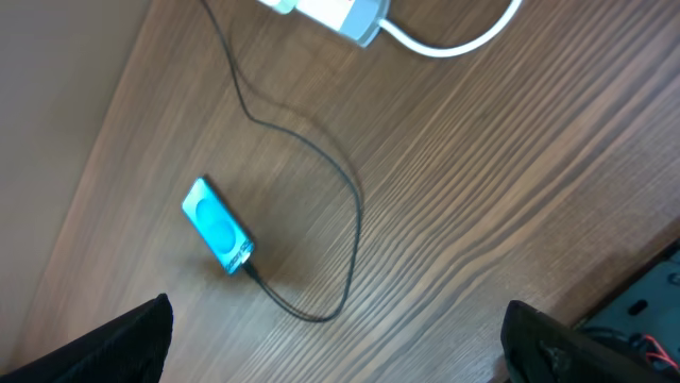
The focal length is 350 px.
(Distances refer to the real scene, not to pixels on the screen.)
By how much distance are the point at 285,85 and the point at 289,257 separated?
0.23m

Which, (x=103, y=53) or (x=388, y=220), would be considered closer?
(x=388, y=220)

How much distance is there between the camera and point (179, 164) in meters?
0.56

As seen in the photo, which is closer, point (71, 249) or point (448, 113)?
point (448, 113)

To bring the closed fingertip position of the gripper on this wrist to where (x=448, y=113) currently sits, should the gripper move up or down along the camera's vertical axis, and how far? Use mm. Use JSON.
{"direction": "up", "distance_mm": 116}

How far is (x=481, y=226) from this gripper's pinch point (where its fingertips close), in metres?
0.30

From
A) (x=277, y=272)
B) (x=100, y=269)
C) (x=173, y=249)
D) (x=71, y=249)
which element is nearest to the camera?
(x=277, y=272)

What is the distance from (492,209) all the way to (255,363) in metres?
0.39

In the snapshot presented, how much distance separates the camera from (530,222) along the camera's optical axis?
0.33 meters

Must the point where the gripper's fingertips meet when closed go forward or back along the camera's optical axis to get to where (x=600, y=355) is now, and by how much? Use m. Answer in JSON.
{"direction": "back", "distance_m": 0.031}

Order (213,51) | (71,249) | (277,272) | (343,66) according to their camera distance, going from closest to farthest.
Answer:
(343,66), (277,272), (213,51), (71,249)

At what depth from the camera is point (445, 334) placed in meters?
0.37

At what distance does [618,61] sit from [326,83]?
0.29 metres

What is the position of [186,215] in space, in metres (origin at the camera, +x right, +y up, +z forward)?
(-0.242, -0.040, 0.553)

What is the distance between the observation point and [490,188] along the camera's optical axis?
0.35 m

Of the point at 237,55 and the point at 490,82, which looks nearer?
the point at 490,82

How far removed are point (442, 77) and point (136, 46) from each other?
53.5 centimetres

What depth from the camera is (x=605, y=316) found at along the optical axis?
11.17 inches

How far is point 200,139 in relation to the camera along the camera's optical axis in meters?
0.53

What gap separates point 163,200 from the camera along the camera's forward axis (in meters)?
0.58

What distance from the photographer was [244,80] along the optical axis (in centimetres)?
48.9

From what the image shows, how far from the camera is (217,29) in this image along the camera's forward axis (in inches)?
20.10

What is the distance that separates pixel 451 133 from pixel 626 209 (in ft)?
0.54

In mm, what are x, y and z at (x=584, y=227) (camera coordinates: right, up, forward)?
(226, -34, 312)

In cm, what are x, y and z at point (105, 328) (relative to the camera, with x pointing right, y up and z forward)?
(-4.9, -2.9, 7.3)

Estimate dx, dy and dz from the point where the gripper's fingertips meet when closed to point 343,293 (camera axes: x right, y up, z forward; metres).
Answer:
(0.009, -0.092, 0.333)

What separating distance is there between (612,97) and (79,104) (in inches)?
30.36
